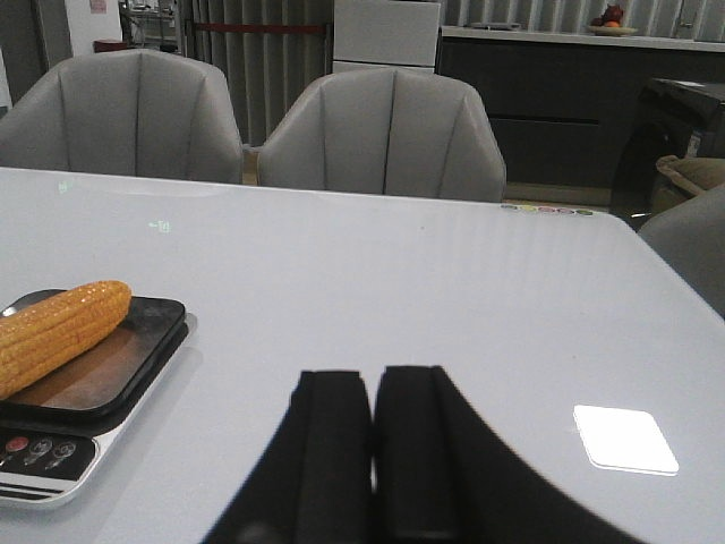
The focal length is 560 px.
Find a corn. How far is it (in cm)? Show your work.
Pixel: (51, 331)
Edges: (42, 302), (73, 357)
Span in the image = sqrt((73 - 42)^2 + (357 - 302)^2) = 63 px
Actual span ≈ 4.1 cm
Distance = focal length * actual span / span in the image = 560 * 4.1 / 63 = 36.4 cm
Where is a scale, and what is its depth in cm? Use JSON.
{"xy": [61, 424], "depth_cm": 34.0}
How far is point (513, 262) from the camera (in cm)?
66.4
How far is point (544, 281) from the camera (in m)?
0.619
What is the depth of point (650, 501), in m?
0.343
